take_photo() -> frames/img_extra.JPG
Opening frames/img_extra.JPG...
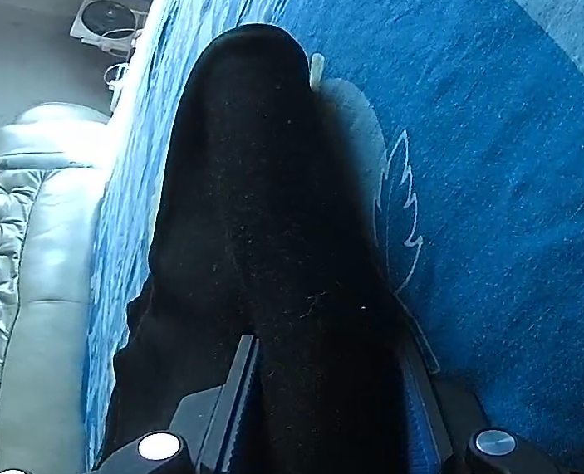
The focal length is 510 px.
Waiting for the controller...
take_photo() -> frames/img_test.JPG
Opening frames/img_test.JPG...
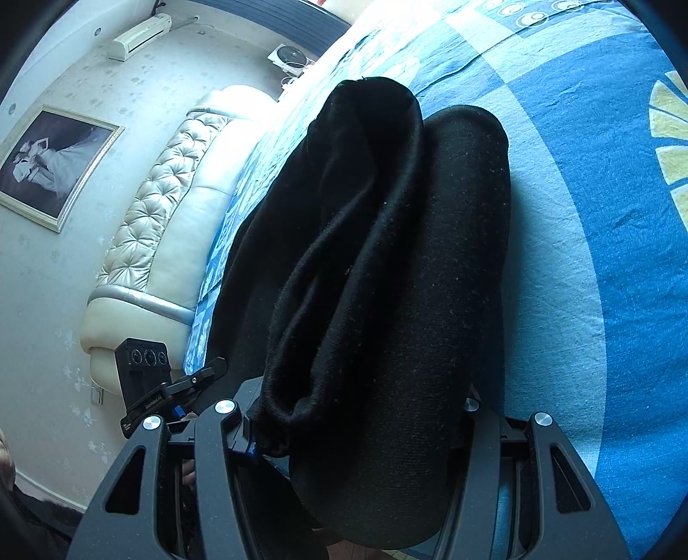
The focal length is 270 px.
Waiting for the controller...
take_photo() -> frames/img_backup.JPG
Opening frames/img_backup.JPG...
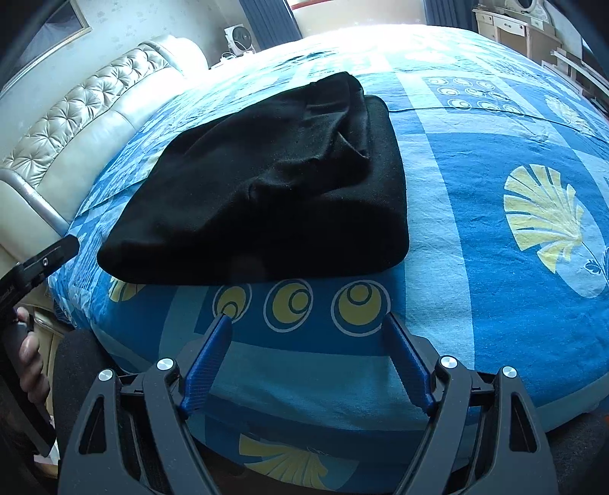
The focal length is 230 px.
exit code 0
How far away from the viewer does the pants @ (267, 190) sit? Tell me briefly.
Depth: 4.7 in.
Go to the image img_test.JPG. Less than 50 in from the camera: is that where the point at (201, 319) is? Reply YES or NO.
YES
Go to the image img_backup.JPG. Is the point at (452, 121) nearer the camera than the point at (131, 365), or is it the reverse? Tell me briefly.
The point at (131, 365) is the nearer one.
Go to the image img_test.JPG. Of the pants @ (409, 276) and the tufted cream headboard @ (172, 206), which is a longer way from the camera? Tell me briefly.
The more distant is the tufted cream headboard.
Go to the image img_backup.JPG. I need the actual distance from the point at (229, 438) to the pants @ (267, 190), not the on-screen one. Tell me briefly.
It comes to 6.0 in.
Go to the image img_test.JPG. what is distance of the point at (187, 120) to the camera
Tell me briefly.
Depth: 48.3 in.
